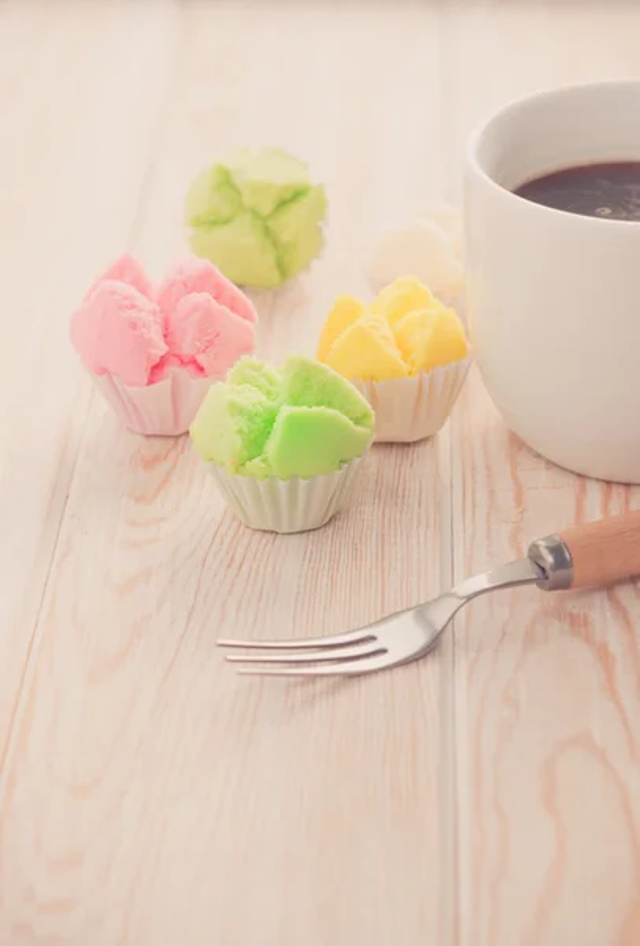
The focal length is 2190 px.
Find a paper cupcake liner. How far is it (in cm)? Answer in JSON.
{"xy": [287, 499], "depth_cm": 50.9}
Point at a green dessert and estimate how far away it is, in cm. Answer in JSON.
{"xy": [282, 421], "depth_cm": 49.9}
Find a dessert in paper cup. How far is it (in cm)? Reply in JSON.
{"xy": [161, 341], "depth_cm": 54.8}
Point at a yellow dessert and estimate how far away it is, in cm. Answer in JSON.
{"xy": [391, 335], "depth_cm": 53.9}
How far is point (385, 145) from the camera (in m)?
0.725
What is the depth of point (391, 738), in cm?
46.0
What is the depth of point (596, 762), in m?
0.454
